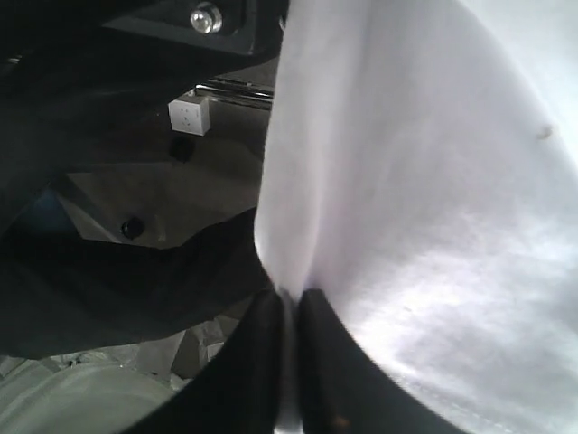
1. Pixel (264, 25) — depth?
0.147 metres
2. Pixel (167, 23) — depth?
0.146 metres
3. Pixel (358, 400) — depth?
0.070 metres
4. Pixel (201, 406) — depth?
0.067 metres
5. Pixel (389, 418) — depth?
0.064 metres
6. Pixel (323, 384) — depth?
0.075 metres
